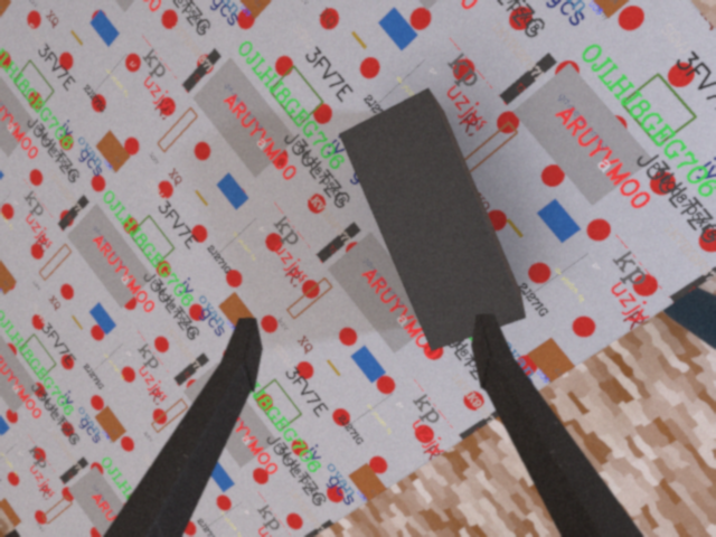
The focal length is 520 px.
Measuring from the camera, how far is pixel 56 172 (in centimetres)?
51.8

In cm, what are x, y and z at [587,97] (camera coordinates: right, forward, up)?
(16.9, 38.2, 12.6)

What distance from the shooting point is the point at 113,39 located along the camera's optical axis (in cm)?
48.2

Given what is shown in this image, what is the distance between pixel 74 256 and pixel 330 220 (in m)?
0.276

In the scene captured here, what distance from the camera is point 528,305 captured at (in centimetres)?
41.2

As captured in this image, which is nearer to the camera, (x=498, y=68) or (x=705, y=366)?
(x=498, y=68)

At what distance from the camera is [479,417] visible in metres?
0.434

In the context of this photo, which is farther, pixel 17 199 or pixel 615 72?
pixel 17 199

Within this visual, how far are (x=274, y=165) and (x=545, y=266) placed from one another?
24.2cm

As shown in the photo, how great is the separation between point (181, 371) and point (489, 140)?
0.356m

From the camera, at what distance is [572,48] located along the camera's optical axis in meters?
0.381

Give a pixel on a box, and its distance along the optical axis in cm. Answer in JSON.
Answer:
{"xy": [433, 219], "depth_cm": 33.2}

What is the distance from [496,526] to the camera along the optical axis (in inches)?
54.78

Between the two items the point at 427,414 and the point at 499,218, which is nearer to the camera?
the point at 499,218

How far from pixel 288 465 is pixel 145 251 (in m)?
0.246

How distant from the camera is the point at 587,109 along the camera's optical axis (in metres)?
0.383

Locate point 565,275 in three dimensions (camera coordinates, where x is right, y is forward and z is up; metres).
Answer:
(0.161, 0.402, -0.006)

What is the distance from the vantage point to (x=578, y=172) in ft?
1.280
